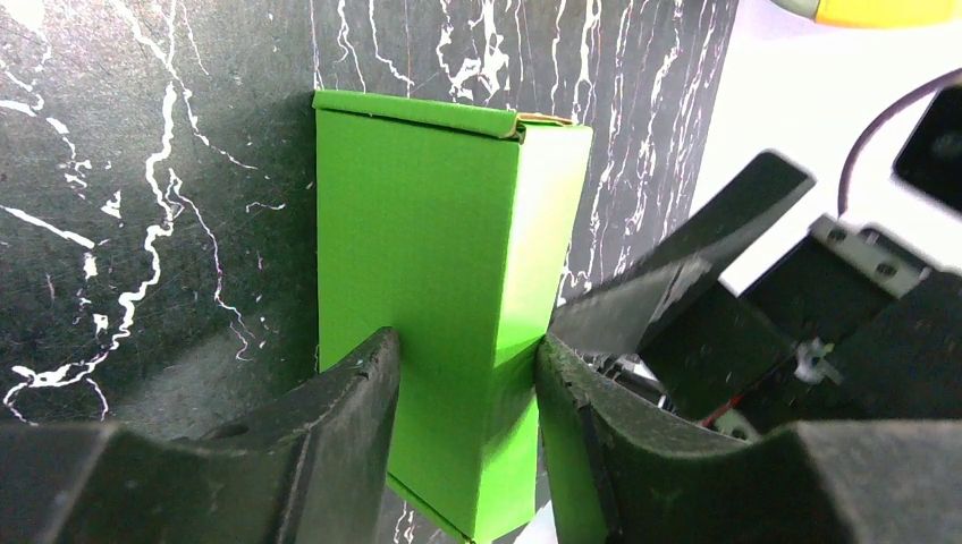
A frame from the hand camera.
<question>Say whether the box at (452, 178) is less than 2 cm from the pincer tips.</question>
<answer>No</answer>
